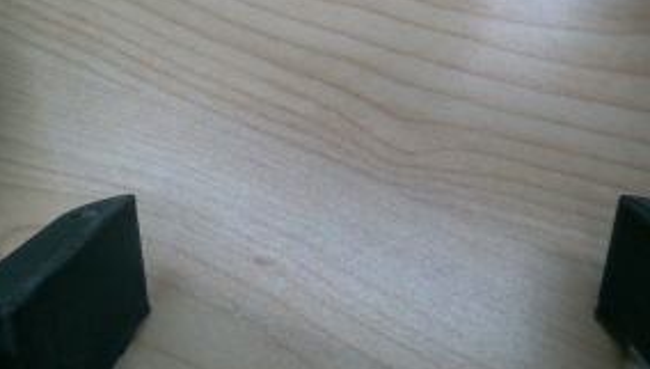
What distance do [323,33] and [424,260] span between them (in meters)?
0.07

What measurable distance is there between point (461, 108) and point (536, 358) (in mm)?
57

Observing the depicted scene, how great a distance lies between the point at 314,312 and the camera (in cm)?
9.6

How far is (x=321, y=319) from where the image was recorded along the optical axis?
3.76 inches

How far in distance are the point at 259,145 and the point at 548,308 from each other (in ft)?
0.23

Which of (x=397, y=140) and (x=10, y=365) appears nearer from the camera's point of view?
(x=10, y=365)

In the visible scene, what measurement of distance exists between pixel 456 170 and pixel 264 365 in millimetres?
57

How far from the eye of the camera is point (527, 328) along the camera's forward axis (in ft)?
0.31

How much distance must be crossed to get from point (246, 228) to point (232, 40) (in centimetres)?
5.3

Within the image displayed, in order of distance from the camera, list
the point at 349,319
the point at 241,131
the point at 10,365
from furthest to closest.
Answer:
the point at 241,131
the point at 349,319
the point at 10,365

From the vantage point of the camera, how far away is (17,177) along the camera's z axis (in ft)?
0.36

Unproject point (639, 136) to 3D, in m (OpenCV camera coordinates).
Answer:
(0.073, -0.011, 0.113)

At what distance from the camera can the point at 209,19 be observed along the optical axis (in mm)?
132

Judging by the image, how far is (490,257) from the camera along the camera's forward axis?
0.331 ft

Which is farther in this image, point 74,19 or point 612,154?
point 74,19

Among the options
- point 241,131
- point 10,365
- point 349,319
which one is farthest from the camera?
point 241,131

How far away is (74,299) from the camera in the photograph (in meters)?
0.07

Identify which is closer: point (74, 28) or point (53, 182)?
point (53, 182)

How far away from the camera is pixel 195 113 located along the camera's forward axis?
118 mm

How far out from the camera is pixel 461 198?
0.11 m

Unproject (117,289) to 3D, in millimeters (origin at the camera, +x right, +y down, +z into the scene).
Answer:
(-32, 16, 76)

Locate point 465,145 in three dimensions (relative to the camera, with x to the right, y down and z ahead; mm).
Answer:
(32, -9, 113)
